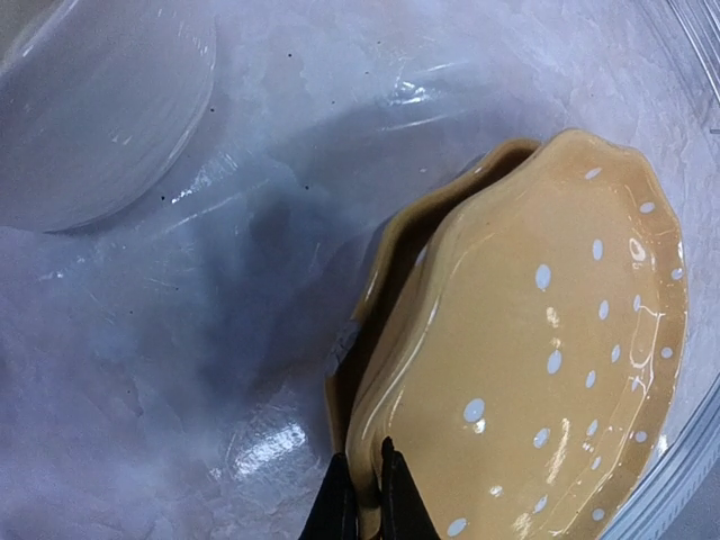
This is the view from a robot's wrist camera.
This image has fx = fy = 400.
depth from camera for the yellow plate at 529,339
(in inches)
4.7 in

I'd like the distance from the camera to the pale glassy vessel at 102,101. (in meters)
0.102 m

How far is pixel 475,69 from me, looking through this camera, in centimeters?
14.4 cm

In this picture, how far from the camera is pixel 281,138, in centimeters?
12.4 cm

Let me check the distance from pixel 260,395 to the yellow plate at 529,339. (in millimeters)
92 mm

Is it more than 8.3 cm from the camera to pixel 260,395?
yes

